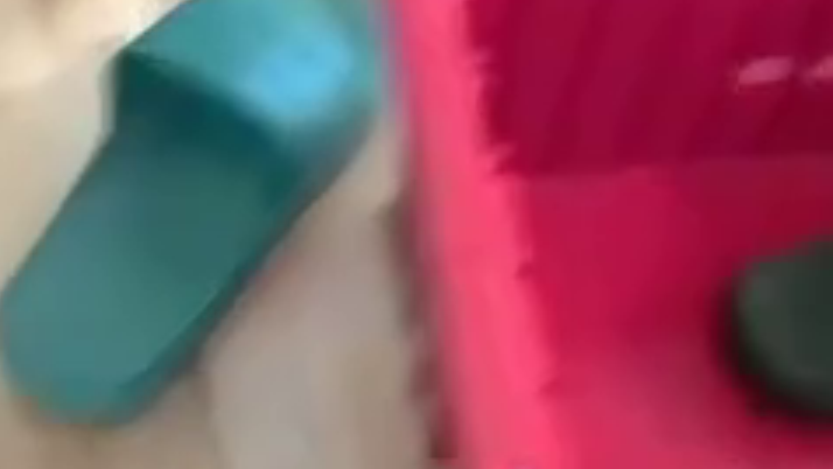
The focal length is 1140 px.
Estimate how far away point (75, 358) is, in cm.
47.6
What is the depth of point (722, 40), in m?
0.442
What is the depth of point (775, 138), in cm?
50.5
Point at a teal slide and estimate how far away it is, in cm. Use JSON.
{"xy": [246, 82], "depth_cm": 48.7}
